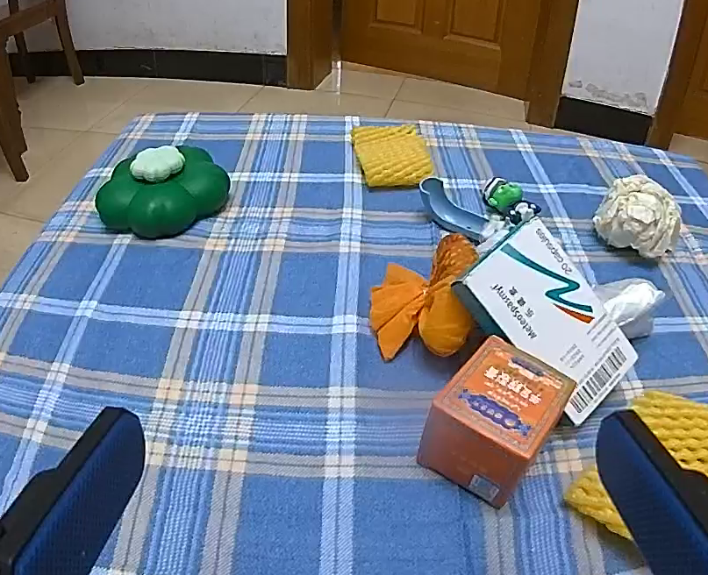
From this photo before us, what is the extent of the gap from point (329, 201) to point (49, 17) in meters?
2.037

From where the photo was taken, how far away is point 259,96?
1.848 metres

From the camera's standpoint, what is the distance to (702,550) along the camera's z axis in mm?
62

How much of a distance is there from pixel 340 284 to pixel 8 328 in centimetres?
20.4

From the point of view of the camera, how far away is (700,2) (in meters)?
1.298

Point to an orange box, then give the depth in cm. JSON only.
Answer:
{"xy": [496, 423], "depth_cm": 19.2}

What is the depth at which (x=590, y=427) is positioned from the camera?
0.786ft

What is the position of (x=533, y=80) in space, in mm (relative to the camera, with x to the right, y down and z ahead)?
(611, -703, 1670)

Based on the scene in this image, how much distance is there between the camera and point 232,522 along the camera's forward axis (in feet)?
0.670

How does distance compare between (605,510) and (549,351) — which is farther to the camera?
(549,351)

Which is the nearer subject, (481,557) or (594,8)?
(481,557)

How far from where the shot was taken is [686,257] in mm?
339

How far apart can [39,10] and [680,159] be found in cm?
214.6

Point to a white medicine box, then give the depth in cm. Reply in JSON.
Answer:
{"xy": [544, 301], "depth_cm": 22.9}

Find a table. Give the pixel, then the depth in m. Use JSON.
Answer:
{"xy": [224, 344], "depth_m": 0.276}

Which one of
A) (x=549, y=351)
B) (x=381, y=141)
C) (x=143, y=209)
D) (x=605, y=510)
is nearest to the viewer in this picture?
(x=605, y=510)

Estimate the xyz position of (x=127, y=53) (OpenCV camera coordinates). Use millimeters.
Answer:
(-949, -953, 1947)

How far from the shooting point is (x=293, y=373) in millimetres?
264

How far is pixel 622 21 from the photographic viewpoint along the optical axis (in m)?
1.426

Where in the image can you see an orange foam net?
[425, 305]

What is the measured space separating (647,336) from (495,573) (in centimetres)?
17.2

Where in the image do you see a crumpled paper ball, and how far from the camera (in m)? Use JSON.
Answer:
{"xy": [640, 215], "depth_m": 0.311}
